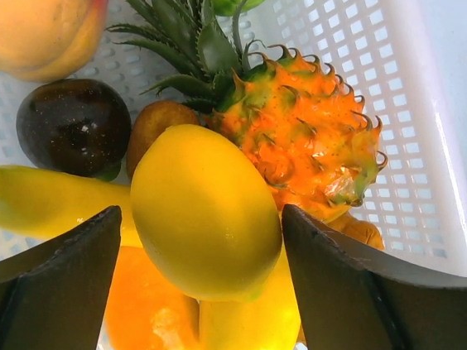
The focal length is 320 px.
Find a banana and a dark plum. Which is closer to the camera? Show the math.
Banana: pixel (36, 200), depth ≈ 14.3 cm
Dark plum: pixel (74, 127), depth ≈ 17.4 cm
Compare the depths: 14.3 < 17.4
Closer to the camera: banana
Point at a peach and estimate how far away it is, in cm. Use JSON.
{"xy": [24, 18], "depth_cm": 15.1}
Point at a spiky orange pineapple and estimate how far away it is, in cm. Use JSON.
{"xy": [301, 138], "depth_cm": 16.5}
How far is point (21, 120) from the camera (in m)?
0.178
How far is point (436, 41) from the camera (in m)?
0.310
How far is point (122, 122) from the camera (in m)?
0.190
